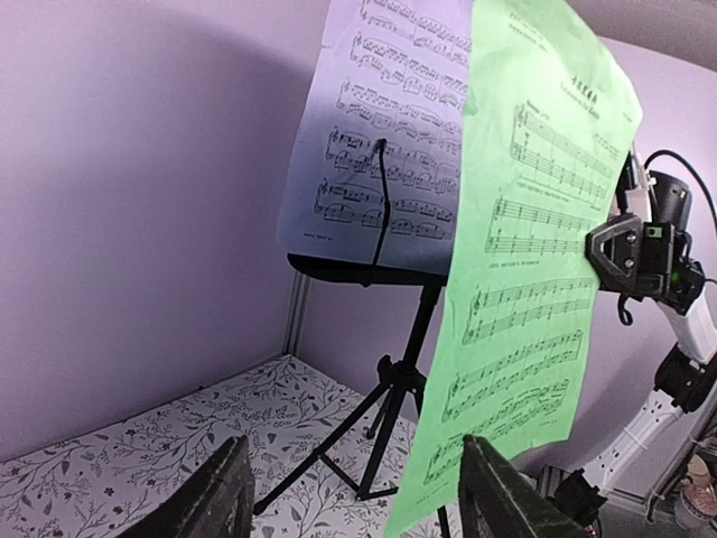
### The spot at 334,294 and the spot at 449,186: which of them is farther from the lens?
The spot at 334,294, it's more distant.

### The spot at 494,87 and the spot at 403,20: which of them is farther from the lens?
The spot at 403,20, it's more distant.

### The spot at 338,126 and the spot at 85,55: which of them is farther from the lens?
The spot at 85,55, it's more distant.

### distance from camera to the spot at 332,14?
Estimated at 11.1 inches.

### In three-dimensional space, how far apart are the spot at 332,14 and the spot at 338,126?
Looks like 4.1 inches.

